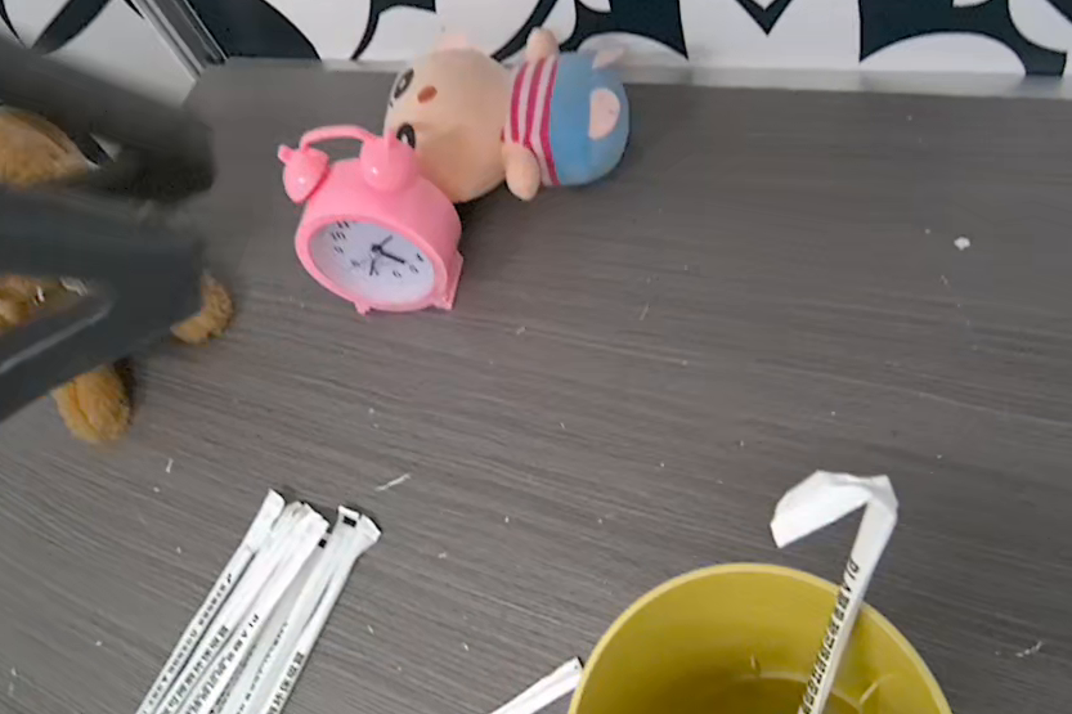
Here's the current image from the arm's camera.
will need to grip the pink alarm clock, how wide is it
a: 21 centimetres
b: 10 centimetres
b
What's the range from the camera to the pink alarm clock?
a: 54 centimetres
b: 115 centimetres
a
